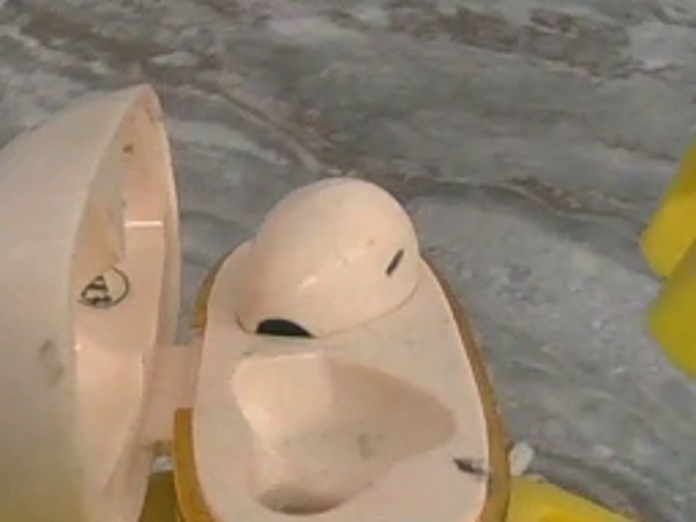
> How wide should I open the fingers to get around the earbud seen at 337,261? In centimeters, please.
1.5 cm
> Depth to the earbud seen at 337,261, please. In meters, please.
0.088 m
